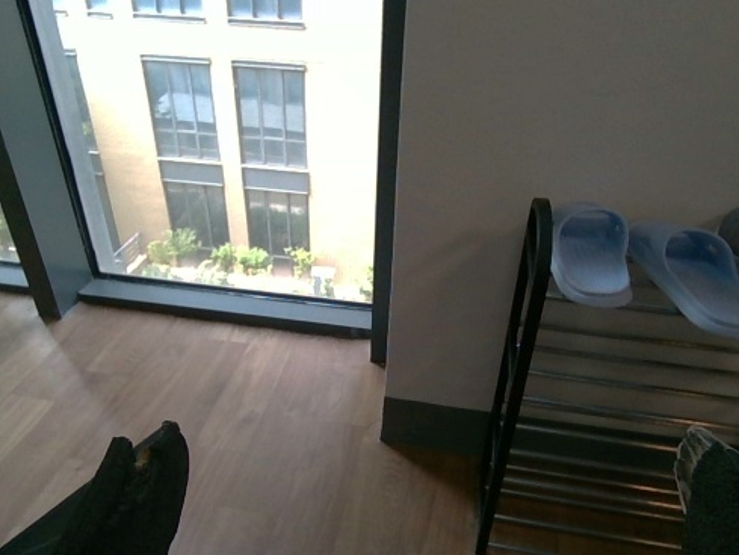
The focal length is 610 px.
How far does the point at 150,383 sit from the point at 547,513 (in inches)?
32.36

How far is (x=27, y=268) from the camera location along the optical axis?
1.416m

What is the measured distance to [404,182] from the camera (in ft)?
2.733

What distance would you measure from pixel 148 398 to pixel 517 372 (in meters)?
0.804

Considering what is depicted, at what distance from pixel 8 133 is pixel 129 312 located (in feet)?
1.539

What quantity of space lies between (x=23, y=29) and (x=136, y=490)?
145.2 centimetres

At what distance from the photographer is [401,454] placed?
1083mm

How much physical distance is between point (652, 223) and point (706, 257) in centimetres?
8.1

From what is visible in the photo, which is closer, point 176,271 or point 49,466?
point 49,466

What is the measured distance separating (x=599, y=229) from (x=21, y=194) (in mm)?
1188

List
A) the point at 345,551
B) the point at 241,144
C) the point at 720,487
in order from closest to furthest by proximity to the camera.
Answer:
the point at 720,487 → the point at 345,551 → the point at 241,144

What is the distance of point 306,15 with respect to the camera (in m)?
1.122

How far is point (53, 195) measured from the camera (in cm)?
139.9

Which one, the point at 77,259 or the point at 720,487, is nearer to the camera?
the point at 720,487

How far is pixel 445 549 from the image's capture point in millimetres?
909

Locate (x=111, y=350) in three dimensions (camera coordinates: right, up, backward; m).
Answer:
(-0.582, -0.164, -1.349)

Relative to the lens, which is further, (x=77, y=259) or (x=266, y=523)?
(x=77, y=259)

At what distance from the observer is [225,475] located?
1.035 m

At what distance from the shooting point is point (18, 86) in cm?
126.8

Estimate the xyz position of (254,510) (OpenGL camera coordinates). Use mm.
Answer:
(-189, -384, -971)

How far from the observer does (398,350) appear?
984 millimetres

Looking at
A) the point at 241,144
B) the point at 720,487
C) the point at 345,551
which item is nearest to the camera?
the point at 720,487

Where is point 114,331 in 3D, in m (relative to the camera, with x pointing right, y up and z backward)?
(-0.601, -0.128, -1.414)
